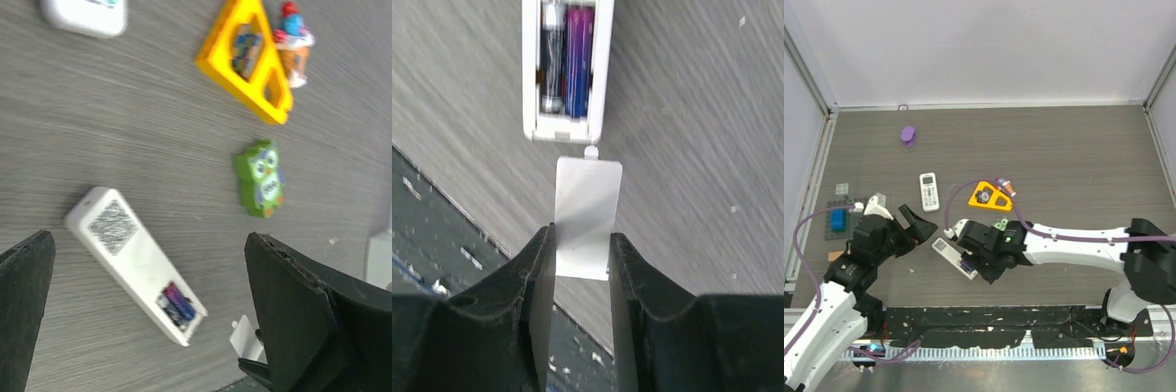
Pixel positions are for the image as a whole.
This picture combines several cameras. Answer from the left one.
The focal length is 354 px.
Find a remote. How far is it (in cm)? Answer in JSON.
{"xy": [130, 261], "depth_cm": 23.5}
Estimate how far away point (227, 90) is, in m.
0.320
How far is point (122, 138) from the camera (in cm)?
24.9
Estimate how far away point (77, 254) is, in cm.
23.2
